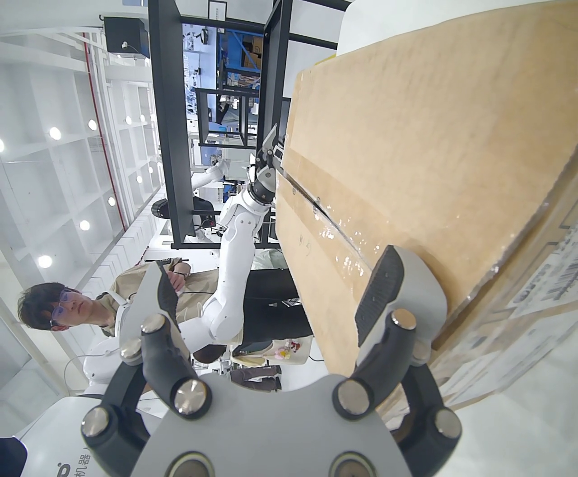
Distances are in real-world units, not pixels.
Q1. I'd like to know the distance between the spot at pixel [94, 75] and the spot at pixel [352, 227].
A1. approximately 555.7 centimeters

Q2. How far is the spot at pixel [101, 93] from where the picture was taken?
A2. approximately 365.4 centimeters

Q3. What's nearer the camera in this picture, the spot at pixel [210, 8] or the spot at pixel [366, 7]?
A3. the spot at pixel [366, 7]

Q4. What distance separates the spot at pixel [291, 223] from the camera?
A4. approximately 28.7 centimeters

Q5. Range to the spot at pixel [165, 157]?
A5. approximately 62.4 centimeters

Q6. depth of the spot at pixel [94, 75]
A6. approximately 348.9 centimeters

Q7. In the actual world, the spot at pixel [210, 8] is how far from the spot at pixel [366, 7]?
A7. approximately 299.4 centimeters

